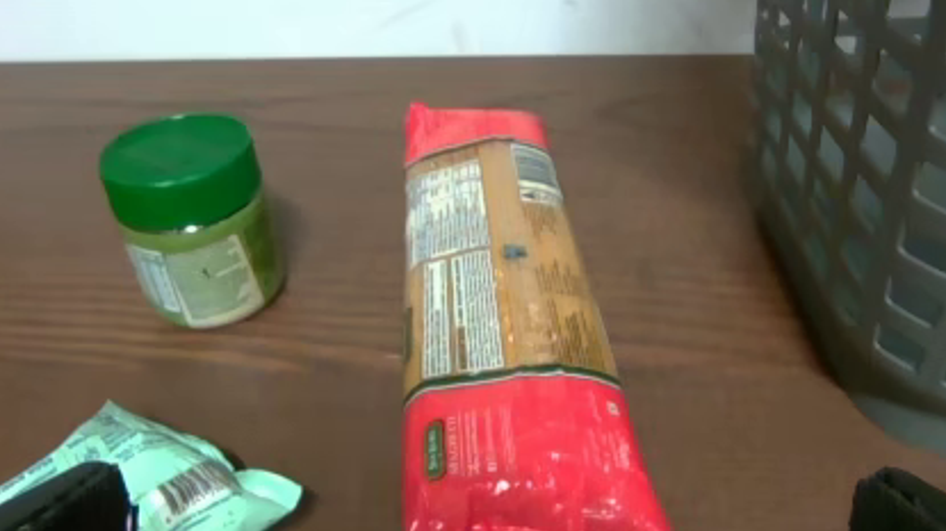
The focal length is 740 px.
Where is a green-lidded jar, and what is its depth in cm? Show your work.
Location: (181, 165)
Edge pixels: (167, 120), (218, 323)
Size in the image = √((218 − 167)² + (323 − 120)²) = 209 px
Actual size ≈ 9.8 cm
Depth = focal length × actual size / size in the image = 740 × 9.8 / 209 = 34.7 cm
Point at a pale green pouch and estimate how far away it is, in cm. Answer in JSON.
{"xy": [206, 504], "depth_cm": 24.0}
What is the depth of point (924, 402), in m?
0.274
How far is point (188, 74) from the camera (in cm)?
60.3
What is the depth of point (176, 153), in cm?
32.5
